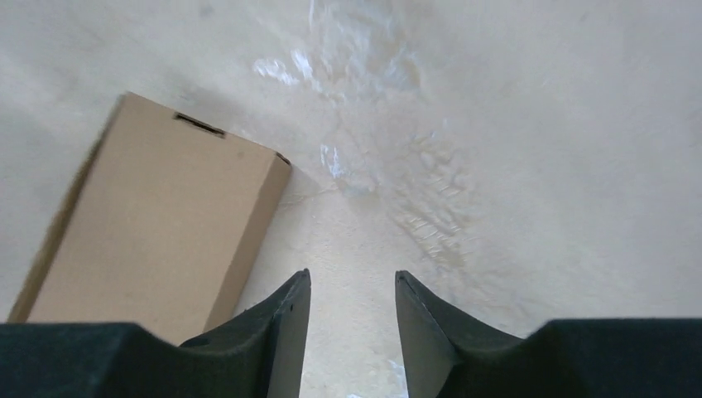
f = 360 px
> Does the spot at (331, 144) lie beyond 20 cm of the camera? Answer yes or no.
Yes
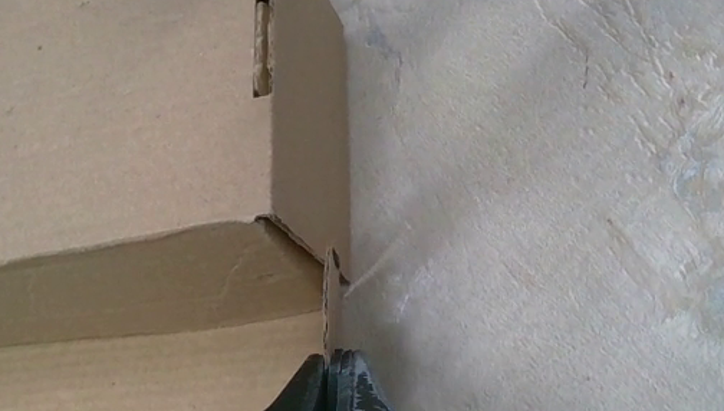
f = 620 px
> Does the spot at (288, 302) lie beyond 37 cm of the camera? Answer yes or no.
No
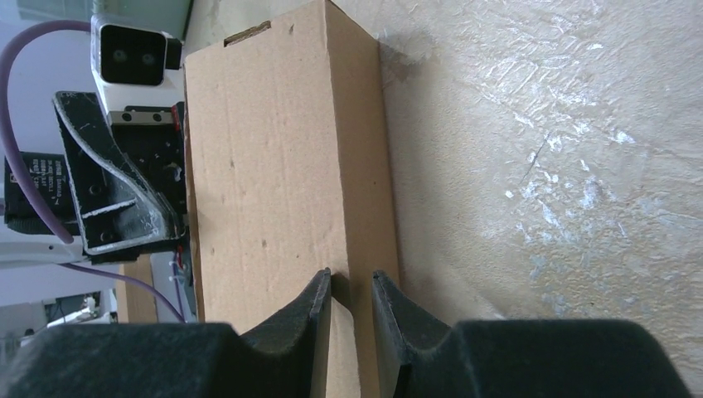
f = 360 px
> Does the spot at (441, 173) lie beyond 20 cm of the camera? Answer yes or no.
No
